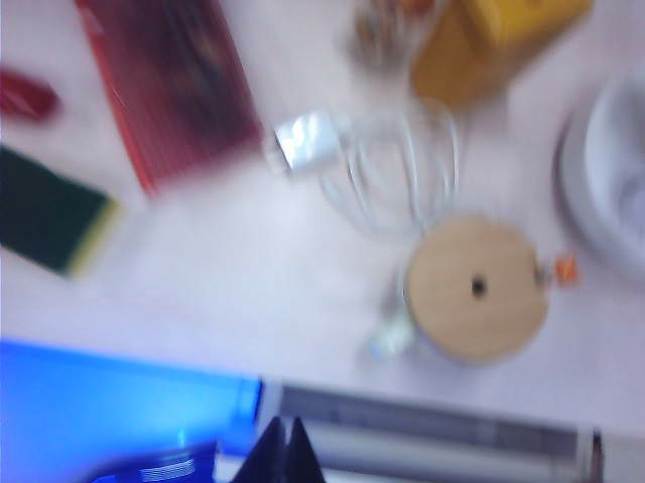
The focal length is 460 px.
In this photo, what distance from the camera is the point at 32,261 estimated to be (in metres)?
0.340

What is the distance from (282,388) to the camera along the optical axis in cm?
47.9

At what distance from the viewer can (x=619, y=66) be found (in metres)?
0.448

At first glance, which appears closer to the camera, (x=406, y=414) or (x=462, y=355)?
(x=462, y=355)

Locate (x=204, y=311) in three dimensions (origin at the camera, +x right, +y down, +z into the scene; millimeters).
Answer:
(-102, 59, 377)

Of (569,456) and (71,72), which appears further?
(569,456)

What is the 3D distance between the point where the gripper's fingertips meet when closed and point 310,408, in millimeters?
448

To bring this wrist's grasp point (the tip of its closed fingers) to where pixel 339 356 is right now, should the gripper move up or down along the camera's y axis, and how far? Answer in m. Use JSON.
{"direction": "down", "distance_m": 0.061}

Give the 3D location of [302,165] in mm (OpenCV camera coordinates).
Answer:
(-22, -64, 395)

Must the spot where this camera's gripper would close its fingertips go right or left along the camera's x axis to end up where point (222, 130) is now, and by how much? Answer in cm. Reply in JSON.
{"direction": "left", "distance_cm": 7.5}

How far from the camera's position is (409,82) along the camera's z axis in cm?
42.3

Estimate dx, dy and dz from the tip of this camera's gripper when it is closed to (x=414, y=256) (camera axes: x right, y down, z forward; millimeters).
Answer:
(69, -26, 224)

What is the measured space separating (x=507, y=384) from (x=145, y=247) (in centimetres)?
32.8

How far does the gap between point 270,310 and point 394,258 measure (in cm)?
11.6

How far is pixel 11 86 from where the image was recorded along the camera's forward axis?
35.2cm

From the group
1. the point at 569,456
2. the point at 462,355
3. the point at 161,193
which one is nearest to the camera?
the point at 462,355

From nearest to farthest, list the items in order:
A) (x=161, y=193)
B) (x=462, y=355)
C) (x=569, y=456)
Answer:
(x=462, y=355) → (x=161, y=193) → (x=569, y=456)

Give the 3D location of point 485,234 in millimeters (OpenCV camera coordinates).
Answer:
(112, -4, 326)

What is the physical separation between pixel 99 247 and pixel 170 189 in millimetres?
73

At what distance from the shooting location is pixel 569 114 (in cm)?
43.6

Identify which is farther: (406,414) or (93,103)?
(406,414)

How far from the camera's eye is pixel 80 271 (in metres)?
0.369

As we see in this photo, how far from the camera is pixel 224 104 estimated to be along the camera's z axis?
1.193 ft

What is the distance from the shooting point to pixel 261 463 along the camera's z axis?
0.269ft

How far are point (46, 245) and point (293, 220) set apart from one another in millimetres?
188

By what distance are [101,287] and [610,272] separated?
444 millimetres

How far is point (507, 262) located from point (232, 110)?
238 millimetres
